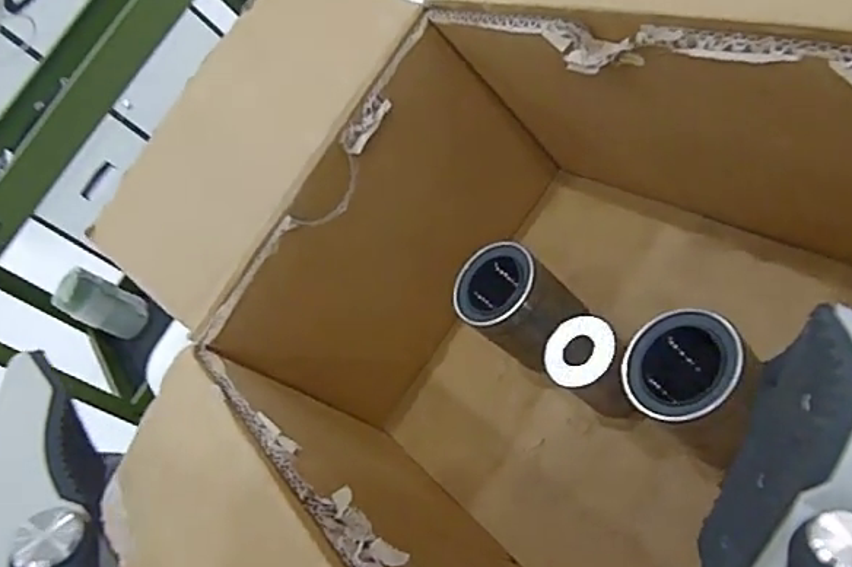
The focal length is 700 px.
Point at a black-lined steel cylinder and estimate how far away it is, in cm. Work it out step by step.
Location: (689, 370)
Edge pixels: (663, 425), (736, 329)
Span in the image = √((736 − 663)² + (425 − 329)²) = 121 px
Physical span ≈ 4.9 cm
Distance from the camera = focal length × physical span / span in the image = 700 × 4.9 / 121 = 28.3 cm
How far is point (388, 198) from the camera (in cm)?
41.0
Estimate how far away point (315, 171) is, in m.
0.38
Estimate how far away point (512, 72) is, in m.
0.38
